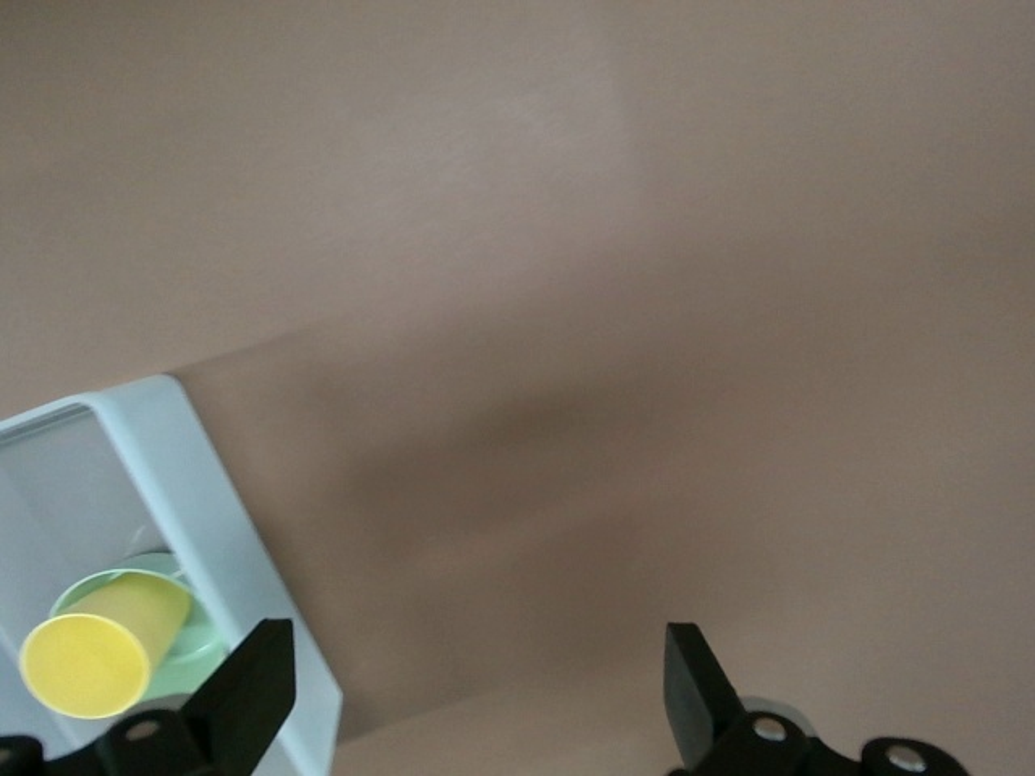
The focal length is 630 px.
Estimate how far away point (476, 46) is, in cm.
40.2
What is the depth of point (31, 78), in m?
0.39
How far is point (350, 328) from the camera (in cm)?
44.4
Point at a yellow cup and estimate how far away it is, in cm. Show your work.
Position in the image: (91, 658)
Endpoints: (58, 615), (154, 669)
Size in the image = sqrt((154 - 58)^2 + (669 - 615)^2) = 110 px
Actual size ≈ 6.7 cm
Depth = focal length * actual size / size in the image = 630 * 6.7 / 110 = 38.4 cm
